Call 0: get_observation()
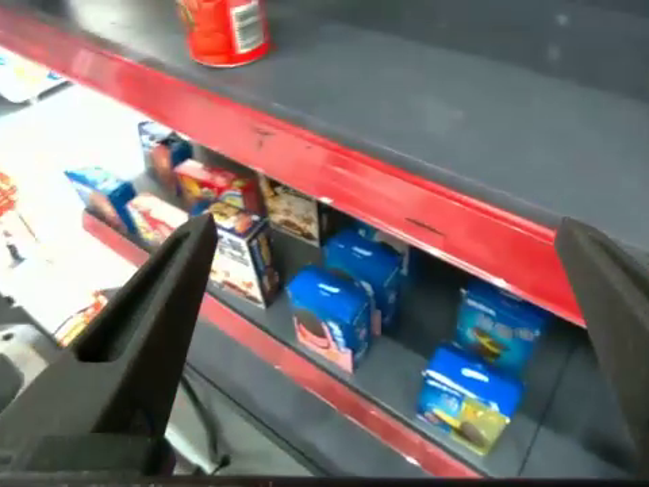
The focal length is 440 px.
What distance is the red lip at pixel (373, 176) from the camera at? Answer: Depth: 27.4 cm.
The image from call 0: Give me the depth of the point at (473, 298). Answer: 52.5 cm.
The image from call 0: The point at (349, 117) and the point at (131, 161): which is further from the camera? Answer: I'd go with the point at (131, 161).
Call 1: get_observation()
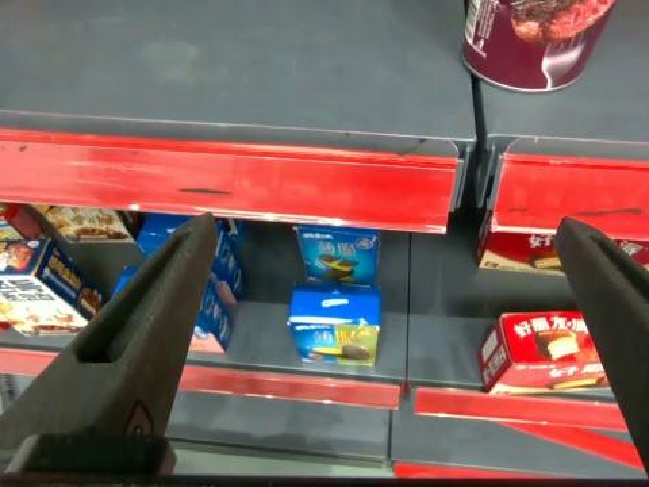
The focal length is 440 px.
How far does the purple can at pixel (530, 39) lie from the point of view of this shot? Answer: I'd estimate 20.0 cm.
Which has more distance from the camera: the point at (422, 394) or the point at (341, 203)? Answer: It's the point at (422, 394).
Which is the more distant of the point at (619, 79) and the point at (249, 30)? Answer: The point at (249, 30) lies farther out.
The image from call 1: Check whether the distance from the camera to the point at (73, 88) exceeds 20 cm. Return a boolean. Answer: true
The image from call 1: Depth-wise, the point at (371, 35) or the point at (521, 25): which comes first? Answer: The point at (521, 25) is closer.
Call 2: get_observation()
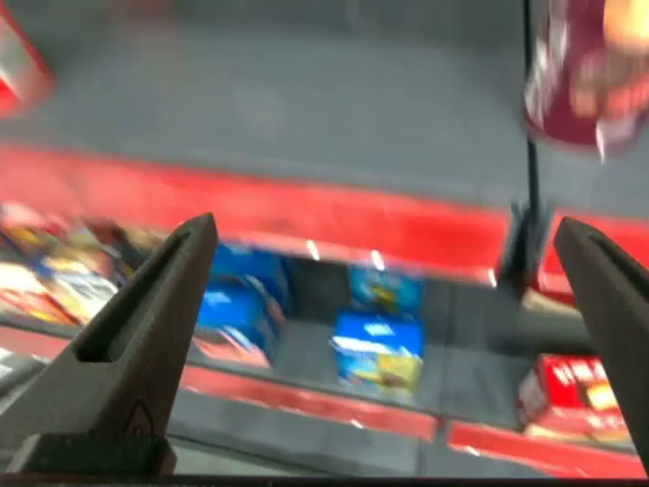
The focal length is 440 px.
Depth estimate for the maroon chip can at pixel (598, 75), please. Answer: About 19.9 cm.
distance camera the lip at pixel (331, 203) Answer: It's roughly 24.7 cm from the lens.
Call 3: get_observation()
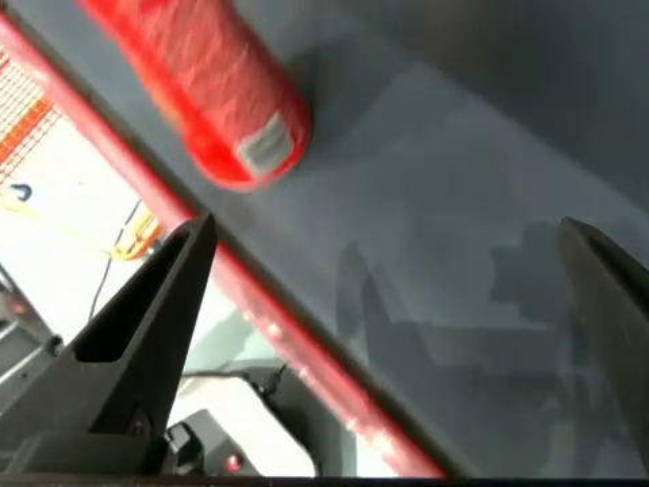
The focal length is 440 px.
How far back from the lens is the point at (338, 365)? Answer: It's 21.5 cm away.
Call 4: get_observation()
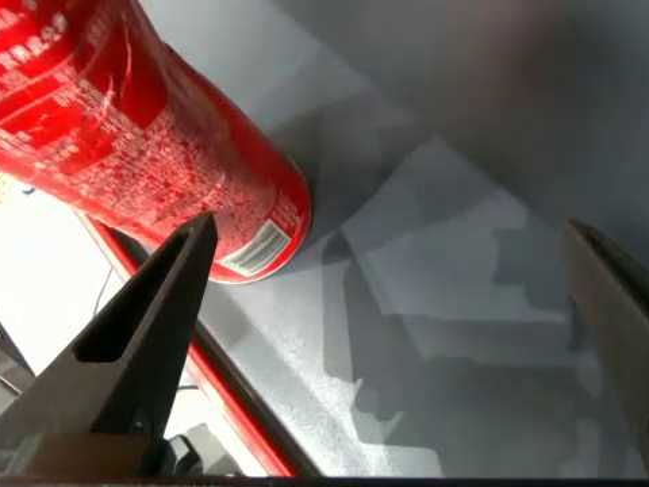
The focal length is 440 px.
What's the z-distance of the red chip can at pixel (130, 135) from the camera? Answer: 10.1 cm from the camera.
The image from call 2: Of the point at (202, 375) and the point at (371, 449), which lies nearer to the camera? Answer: That would be the point at (202, 375).
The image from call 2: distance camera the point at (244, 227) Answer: 27.4 cm or so.
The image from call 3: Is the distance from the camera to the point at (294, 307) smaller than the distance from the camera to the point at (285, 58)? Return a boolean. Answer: true
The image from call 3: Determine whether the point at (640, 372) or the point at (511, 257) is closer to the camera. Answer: The point at (640, 372) is closer to the camera.
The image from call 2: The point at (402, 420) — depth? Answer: 57.8 cm.
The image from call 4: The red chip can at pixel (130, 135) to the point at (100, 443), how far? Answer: I'd say 6.5 cm.
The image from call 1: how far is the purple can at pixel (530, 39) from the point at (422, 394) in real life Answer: That's roughly 45.7 cm.
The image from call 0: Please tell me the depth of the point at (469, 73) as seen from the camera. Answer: Around 32.3 cm.
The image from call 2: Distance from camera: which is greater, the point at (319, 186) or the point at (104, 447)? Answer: Probably the point at (319, 186).
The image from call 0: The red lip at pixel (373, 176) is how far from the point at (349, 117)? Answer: Roughly 5.2 cm.
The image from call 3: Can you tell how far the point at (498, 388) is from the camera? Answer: About 19.4 cm.
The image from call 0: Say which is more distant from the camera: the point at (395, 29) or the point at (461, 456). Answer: The point at (461, 456), I'd say.
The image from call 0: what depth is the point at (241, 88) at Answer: That's 33.4 cm.
